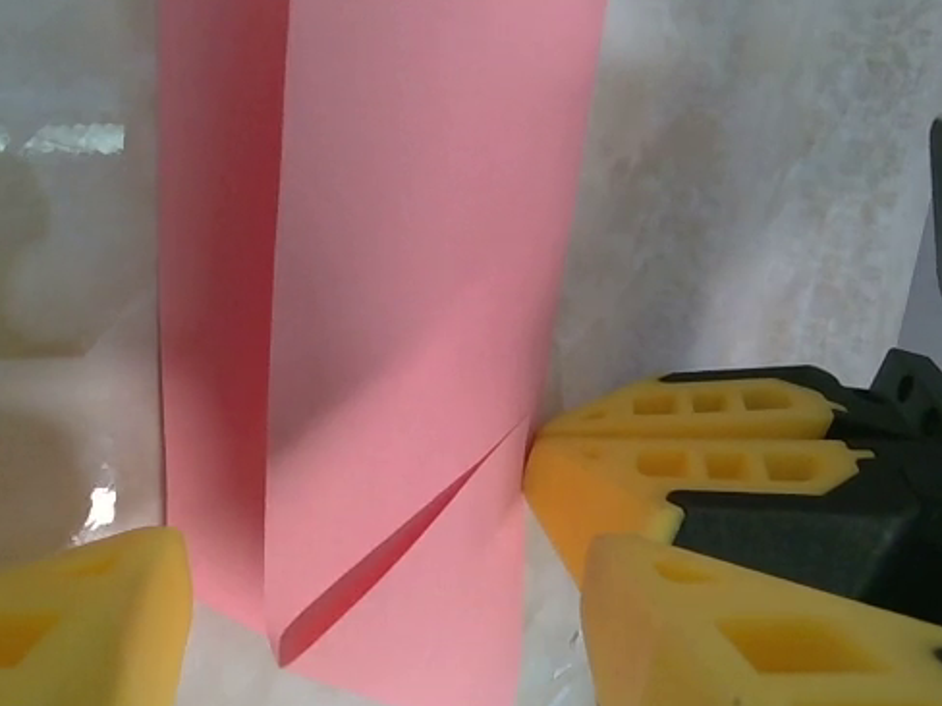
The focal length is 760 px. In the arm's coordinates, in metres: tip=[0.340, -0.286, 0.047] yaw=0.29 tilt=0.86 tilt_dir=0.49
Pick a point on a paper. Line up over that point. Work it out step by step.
Paper: at (383, 24)
Going straight down, the gripper lands at: (235, 478)
Offset right in the image ≈ 0.031 m
Offset up in the image ≈ 0.065 m
Image right, in the arm's axes = (cos(yaw), sin(yaw)) = (cos(0.29), sin(0.29)) = (0.958, 0.286)
Image up, in the arm's axes = (-sin(yaw), cos(yaw)) = (-0.286, 0.958)
Move = offset right * image right + offset up * image up = 0.031 * (0.958, 0.286) + 0.065 * (-0.286, 0.958) = (0.011, 0.071) m
Goal = tip + move = (0.340, -0.286) + (0.011, 0.071) = (0.351, -0.215) m
Distance to move = sqrt(0.011^2 + 0.071^2) = 0.072 m
Lined up already (within 0.02 m)? 0.072 >= 0.02, so no
